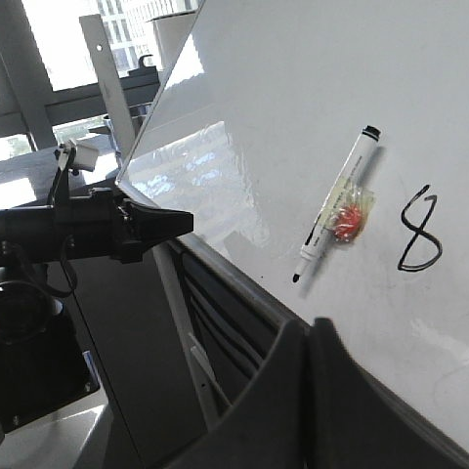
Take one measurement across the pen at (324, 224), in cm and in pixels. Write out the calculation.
True size ≈ 14.8 cm
Endpoints: (295, 281), (373, 128)
Size in pixels = √((373 - 295)² + (281 - 128)²) = 172 px
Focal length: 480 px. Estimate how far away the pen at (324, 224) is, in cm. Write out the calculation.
Distance from the camera = focal length × true size / size in pixels = 480 × 14.8 / 172 = 41.3 cm
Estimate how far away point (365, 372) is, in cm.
33.0
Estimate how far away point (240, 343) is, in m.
0.53
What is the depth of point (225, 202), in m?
0.59
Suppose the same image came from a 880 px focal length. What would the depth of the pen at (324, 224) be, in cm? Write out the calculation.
Distance from the camera = focal length × true size / size in pixels = 880 × 14.8 / 172 = 75.7 cm
